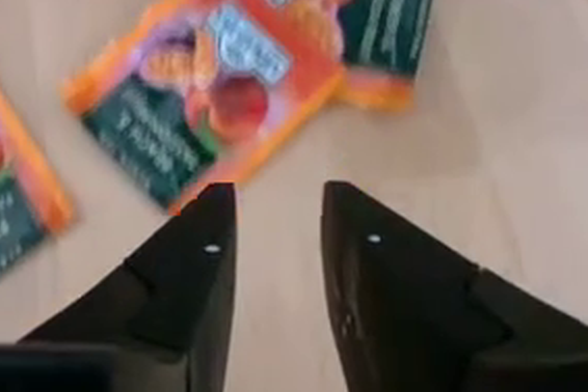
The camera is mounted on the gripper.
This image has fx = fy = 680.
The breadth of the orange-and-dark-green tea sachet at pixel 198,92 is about 7.6 centimeters.
